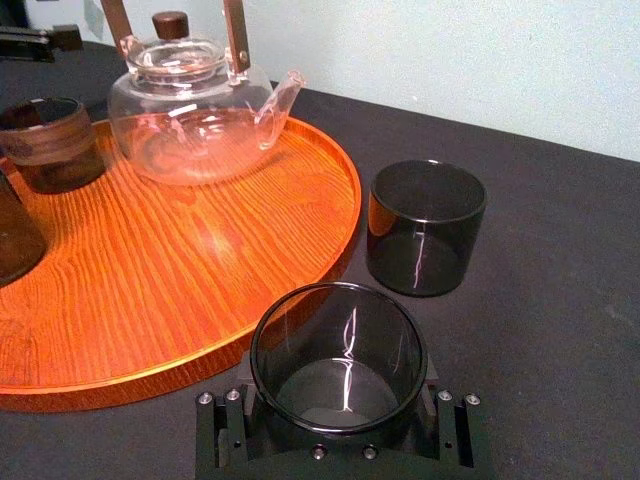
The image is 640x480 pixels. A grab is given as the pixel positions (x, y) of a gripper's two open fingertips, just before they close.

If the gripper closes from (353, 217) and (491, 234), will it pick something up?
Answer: Yes

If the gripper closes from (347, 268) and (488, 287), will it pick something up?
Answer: No

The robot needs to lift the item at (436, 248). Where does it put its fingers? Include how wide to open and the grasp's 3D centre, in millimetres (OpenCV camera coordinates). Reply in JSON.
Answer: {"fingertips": [[352, 216], [494, 238]], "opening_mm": 86, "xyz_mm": [60, -12, 242]}

